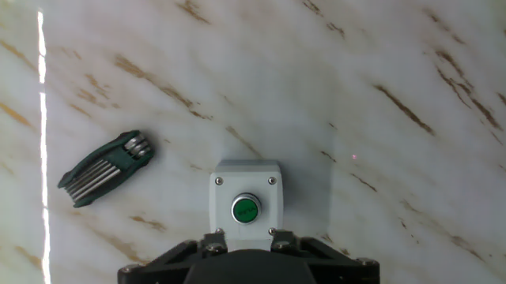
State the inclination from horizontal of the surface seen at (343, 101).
roughly 0°

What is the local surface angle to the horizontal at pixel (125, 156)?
roughly 4°

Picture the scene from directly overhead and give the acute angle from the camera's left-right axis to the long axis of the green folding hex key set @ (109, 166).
roughly 34°

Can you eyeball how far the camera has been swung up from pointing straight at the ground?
roughly 7°

